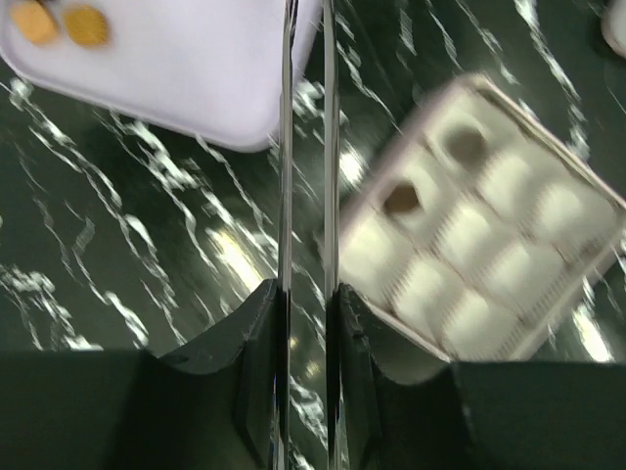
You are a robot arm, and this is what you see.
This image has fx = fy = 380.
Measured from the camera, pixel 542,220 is 316 millimeters away.
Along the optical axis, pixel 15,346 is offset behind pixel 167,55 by 50 millimeters.
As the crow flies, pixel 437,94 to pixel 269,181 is 149 millimeters.
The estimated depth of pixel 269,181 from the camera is 324 millimeters.
